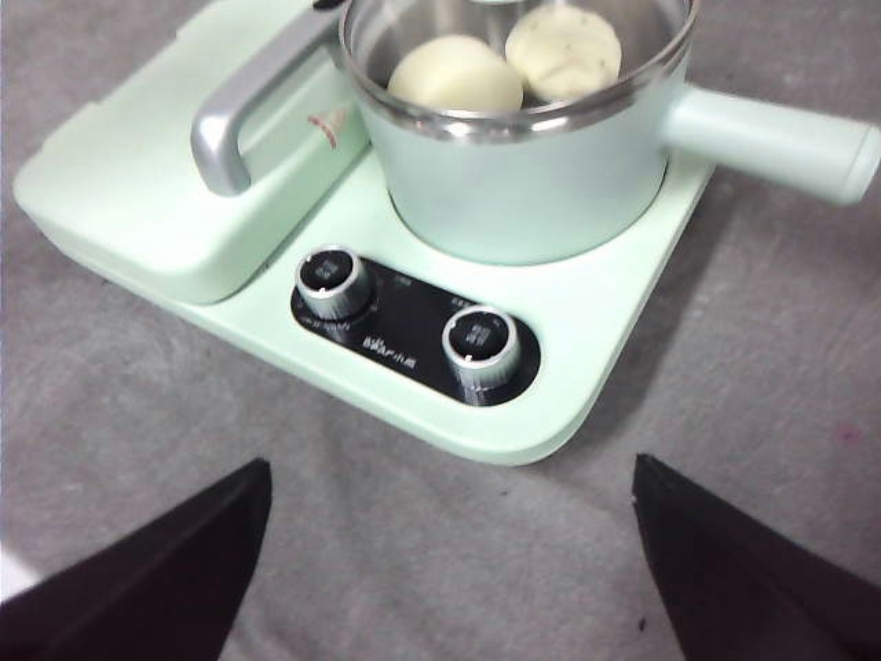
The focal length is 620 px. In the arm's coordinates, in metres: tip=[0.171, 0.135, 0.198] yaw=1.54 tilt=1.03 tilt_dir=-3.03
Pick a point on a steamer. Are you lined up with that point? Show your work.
Steamer: pixel (523, 181)
Going straight down, the gripper lands at: (542, 647)
Offset right in the picture ~ 0.016 m, after correcting for the viewing angle (in raw pixels, the point is left of the landing spot)
Offset up in the picture ~ 0.156 m
Picture right, in the arm's axes = (cos(yaw), sin(yaw)) = (cos(1.54), sin(1.54)) = (0.031, 1.000)
Picture up, in the arm's axes = (-sin(yaw), cos(yaw)) = (-1.000, 0.031)
Move = offset right * picture right + offset up * picture up = 0.016 * (0.031, 1.000) + 0.156 * (-1.000, 0.031) = (-0.156, 0.021) m
New position = tip + move = (0.171, 0.135) + (-0.156, 0.021) = (0.015, 0.156) m
Length of the move = sqrt((-0.156)**2 + 0.021**2) = 0.157 m
Lined up (within 0.02 m)? 0.157 >= 0.02, so no
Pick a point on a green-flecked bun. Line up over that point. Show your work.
Green-flecked bun: pixel (565, 46)
Going straight down, the gripper lands at: (542, 647)
Offset right in the picture ~ 0.042 m
Offset up in the picture ~ 0.234 m
Picture right, in the arm's axes = (cos(yaw), sin(yaw)) = (cos(1.54), sin(1.54)) = (0.031, 1.000)
Picture up, in the arm's axes = (-sin(yaw), cos(yaw)) = (-1.000, 0.031)
Move = offset right * picture right + offset up * picture up = 0.042 * (0.031, 1.000) + 0.234 * (-1.000, 0.031) = (-0.233, 0.049) m
New position = tip + move = (0.171, 0.135) + (-0.233, 0.049) = (-0.062, 0.184) m
Length of the move = sqrt((-0.233)**2 + 0.049**2) = 0.238 m
Lined up before the move (within 0.02 m)? 0.238 >= 0.02, so no
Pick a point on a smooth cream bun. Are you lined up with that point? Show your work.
Smooth cream bun: pixel (454, 72)
Going straight down, the gripper lands at: (542, 647)
Offset right in the picture ~ -0.010 m
Offset up in the picture ~ 0.217 m
Picture right, in the arm's axes = (cos(yaw), sin(yaw)) = (cos(1.54), sin(1.54)) = (0.031, 1.000)
Picture up, in the arm's axes = (-sin(yaw), cos(yaw)) = (-1.000, 0.031)
Move = offset right * picture right + offset up * picture up = -0.010 * (0.031, 1.000) + 0.217 * (-1.000, 0.031) = (-0.217, -0.003) m
New position = tip + move = (0.171, 0.135) + (-0.217, -0.003) = (-0.046, 0.132) m
Length of the move = sqrt((-0.217)**2 + (-0.003)**2) = 0.217 m
Lined up (within 0.02 m)? 0.217 >= 0.02, so no
